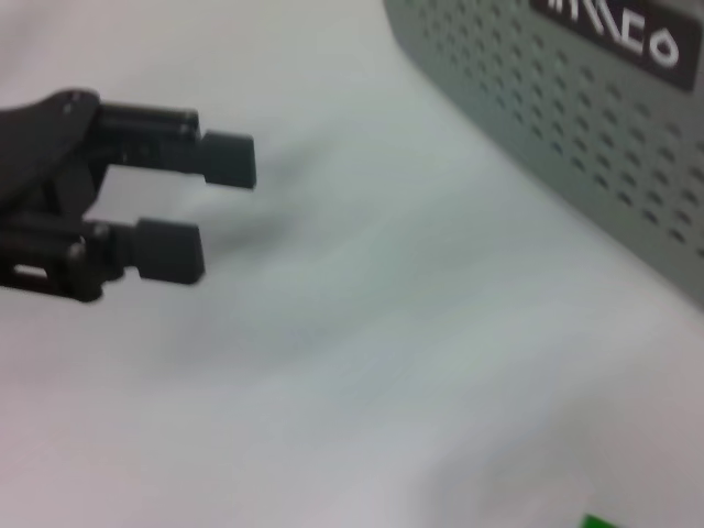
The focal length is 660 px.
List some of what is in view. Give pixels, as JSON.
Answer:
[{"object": "block", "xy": [594, 521]}]

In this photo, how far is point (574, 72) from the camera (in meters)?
0.189

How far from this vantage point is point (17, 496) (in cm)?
25.5

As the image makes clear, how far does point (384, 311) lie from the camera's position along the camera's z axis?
25.7 centimetres

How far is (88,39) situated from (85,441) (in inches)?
9.80

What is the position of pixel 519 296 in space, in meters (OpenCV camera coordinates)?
(0.059, 0.011, 0.247)

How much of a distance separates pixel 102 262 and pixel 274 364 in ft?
0.296

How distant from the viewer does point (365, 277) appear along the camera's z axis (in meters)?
0.267

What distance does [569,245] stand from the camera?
0.252m

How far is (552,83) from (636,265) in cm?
7.9

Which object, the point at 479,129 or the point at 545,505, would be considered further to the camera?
the point at 479,129

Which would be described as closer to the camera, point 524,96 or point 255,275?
point 524,96

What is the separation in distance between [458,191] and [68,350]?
177 mm

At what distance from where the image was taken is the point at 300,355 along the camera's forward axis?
257mm

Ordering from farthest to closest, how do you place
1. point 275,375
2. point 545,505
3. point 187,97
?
point 187,97
point 275,375
point 545,505

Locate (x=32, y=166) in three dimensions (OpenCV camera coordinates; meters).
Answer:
(-0.099, -0.030, 0.205)

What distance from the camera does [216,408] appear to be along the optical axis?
25.4 centimetres

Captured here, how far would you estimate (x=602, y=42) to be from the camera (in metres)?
0.171
